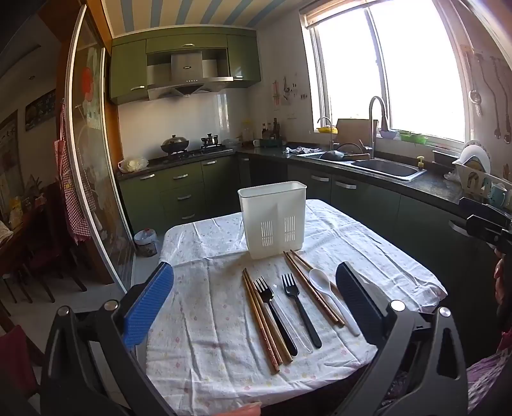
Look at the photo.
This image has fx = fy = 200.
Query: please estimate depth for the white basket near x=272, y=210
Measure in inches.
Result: About 16.2 inches from the camera.
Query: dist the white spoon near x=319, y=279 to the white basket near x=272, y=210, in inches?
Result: approx 6.8 inches
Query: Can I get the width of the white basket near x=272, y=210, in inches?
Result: Something like 5.5 inches.
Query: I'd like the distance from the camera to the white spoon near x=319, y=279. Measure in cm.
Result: I'd say 36.2 centimeters.
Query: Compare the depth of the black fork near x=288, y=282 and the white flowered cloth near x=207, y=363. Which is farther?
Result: Looks like the black fork.
